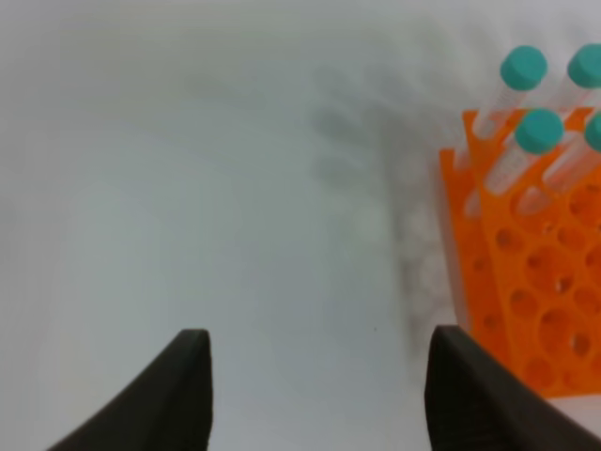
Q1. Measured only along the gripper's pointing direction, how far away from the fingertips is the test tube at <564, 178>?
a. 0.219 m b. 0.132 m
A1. a

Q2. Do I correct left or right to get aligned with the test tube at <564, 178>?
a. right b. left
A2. a

